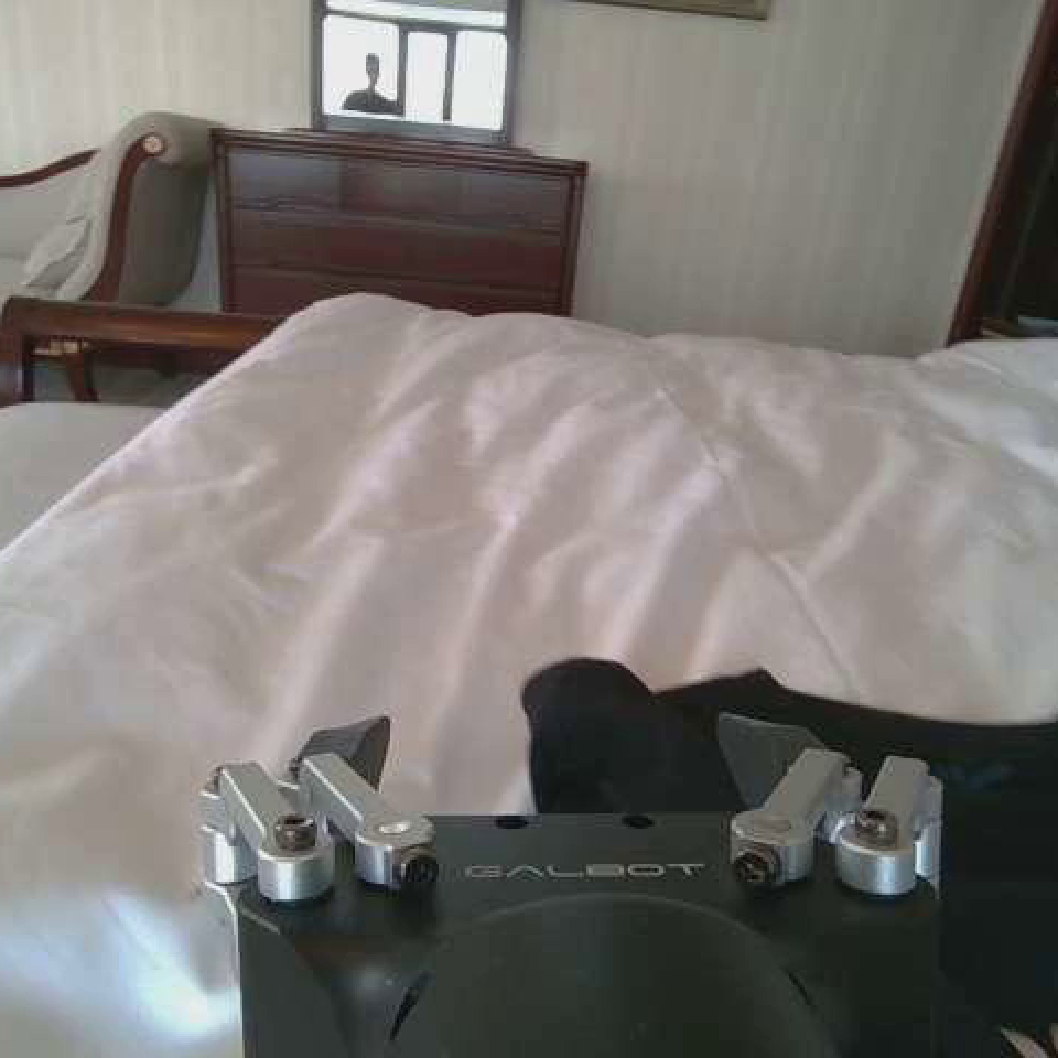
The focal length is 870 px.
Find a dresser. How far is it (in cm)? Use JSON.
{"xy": [446, 225], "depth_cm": 277.0}
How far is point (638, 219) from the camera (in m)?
3.259
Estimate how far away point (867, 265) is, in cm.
335.5
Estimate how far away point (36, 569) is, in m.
0.442
